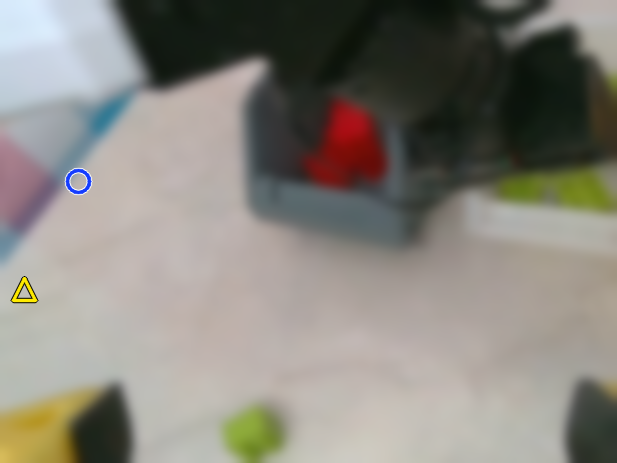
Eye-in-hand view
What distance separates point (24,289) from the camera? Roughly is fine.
66 cm

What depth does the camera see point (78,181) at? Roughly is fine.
74 cm

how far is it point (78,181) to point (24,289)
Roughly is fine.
15 cm

